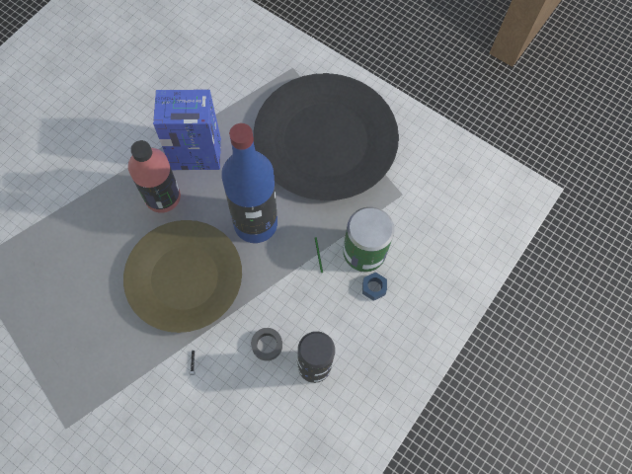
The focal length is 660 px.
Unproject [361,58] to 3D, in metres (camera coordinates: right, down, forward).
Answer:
(0.150, -0.581, 2.139)

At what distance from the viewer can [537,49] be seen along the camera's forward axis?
2.167 m

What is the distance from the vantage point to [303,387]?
1031mm

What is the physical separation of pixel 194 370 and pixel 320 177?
39.5 centimetres

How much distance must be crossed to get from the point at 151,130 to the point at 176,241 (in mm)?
228

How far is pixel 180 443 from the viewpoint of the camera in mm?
996

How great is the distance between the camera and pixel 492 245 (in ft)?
3.695

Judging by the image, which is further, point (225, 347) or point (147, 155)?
point (225, 347)

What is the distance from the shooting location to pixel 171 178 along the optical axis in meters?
1.067

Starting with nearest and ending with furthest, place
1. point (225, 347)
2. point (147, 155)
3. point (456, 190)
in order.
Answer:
point (147, 155) < point (225, 347) < point (456, 190)

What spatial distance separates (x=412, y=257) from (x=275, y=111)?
1.198ft

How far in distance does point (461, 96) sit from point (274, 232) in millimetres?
1197

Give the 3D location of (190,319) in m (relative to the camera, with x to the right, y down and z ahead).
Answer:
(-0.202, 0.132, 1.054)

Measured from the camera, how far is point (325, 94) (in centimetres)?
121.9

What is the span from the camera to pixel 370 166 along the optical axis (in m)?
1.163

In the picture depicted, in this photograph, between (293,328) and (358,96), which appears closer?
(293,328)

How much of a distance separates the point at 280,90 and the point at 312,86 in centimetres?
6.0

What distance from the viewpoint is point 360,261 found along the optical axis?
105.4 cm

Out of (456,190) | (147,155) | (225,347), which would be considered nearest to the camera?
(147,155)

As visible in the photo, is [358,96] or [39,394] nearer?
[39,394]

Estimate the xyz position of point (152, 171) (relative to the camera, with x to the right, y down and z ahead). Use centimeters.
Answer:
(-25.3, -10.2, 101.5)

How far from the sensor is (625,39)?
86.23 inches

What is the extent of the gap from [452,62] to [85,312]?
1.519 m
